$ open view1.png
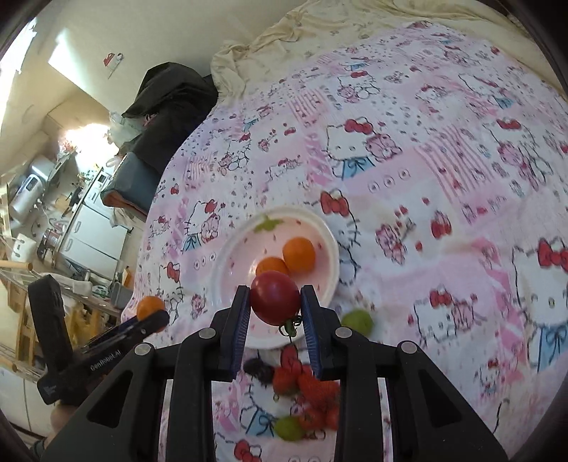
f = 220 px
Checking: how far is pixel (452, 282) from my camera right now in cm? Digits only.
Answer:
15.6
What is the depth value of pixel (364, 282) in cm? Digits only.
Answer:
21.8
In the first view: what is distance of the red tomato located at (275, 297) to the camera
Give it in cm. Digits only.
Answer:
11.1
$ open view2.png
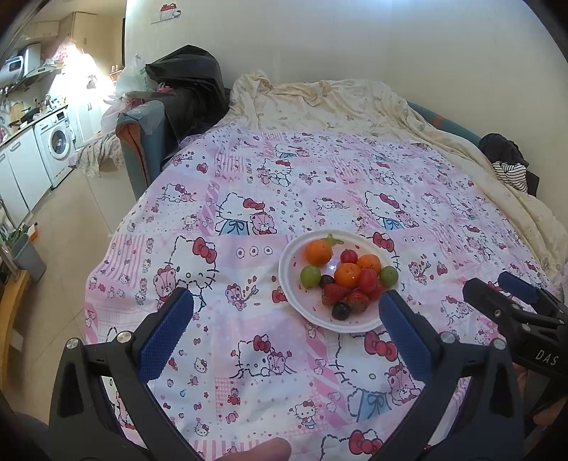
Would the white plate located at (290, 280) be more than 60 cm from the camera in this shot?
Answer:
No.
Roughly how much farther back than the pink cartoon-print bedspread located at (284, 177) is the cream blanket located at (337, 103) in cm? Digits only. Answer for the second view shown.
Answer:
67.6
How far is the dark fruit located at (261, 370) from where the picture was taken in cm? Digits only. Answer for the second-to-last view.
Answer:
22.6
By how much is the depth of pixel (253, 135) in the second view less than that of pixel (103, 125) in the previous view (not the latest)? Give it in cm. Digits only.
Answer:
129.4
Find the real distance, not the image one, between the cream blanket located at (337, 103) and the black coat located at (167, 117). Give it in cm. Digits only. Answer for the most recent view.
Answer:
109.2
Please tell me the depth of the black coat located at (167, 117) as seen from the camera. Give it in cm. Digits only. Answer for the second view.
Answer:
49.3
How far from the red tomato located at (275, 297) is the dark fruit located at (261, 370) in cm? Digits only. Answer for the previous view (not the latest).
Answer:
17.3
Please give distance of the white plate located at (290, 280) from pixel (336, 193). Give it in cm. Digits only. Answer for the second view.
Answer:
27.6
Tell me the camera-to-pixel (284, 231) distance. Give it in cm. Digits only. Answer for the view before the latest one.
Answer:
32.0
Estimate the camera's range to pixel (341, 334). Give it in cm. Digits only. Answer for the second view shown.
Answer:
26.2
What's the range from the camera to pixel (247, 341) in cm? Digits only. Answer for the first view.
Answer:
24.6
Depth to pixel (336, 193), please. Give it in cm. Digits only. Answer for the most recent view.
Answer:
50.8
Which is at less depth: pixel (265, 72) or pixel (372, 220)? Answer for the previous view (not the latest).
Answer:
pixel (372, 220)
